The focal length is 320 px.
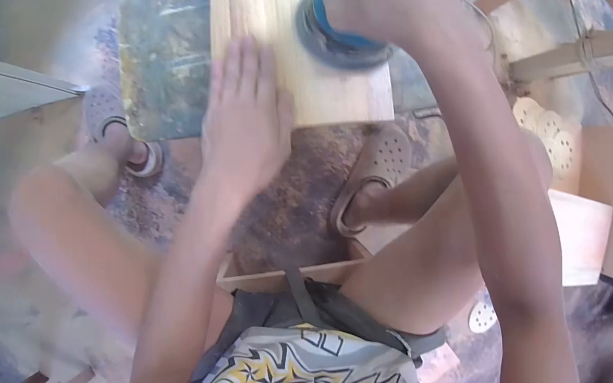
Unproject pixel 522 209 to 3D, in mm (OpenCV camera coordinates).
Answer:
(150, 9, 188)

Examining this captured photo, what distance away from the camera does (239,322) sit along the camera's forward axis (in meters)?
0.42

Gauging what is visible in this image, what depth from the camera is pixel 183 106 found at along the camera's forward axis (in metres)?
0.36

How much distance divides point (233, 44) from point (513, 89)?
784 mm

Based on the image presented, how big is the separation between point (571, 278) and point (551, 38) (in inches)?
30.45

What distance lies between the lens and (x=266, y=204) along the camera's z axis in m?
0.73

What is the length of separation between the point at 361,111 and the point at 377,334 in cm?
28.8

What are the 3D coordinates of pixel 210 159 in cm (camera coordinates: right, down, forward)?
(-9.2, -3.2, 29.9)

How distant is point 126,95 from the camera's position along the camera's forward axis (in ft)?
1.13

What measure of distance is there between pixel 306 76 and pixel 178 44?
16.8cm

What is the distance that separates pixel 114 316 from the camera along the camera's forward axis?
0.28 meters

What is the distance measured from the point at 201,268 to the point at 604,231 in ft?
2.74

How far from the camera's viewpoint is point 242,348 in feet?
1.02

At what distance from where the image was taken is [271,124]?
0.31 meters

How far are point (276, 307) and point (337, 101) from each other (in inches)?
12.13

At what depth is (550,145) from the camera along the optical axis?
606 millimetres

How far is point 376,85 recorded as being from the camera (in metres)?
0.34

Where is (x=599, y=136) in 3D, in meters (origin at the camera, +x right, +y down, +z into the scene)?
(0.830, -0.186, 0.621)
